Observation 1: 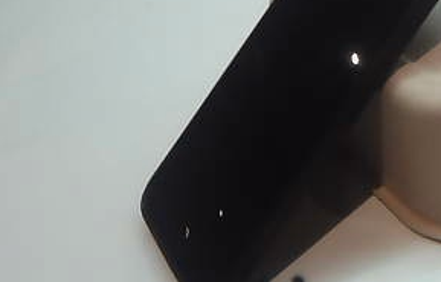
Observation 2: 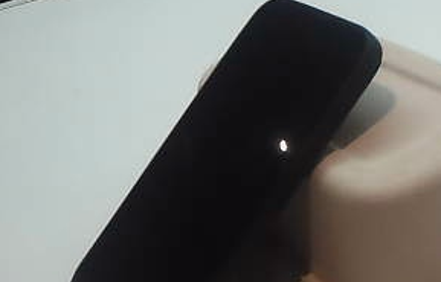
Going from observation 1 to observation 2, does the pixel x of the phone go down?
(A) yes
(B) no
A
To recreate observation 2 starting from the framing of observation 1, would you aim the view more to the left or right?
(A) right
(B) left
A
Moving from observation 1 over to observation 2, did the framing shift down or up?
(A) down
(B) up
B
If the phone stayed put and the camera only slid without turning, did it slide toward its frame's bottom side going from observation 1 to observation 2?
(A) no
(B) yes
A
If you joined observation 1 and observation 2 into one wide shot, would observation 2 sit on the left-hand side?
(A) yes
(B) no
B
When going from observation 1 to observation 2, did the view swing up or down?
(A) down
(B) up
B
